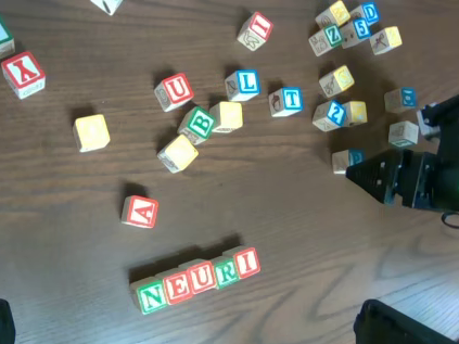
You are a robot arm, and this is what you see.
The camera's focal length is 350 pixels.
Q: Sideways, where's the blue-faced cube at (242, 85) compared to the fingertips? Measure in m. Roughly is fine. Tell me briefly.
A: My estimate is 0.08 m right.
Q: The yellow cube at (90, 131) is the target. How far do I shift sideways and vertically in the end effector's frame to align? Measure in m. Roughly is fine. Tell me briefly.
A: It's 0.09 m left and 0.03 m down.
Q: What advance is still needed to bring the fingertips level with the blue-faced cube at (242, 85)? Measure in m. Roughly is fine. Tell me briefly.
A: About 0.38 m.
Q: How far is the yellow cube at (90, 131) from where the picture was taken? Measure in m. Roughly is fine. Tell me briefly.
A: Around 0.36 m.
